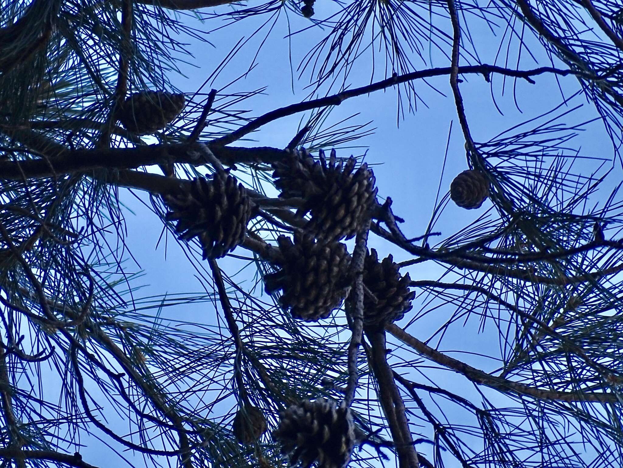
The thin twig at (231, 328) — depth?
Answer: About 817 mm
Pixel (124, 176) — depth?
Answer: About 784 mm
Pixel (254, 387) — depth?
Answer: About 805 mm
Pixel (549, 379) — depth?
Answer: About 801 mm
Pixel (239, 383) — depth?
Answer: About 800 mm
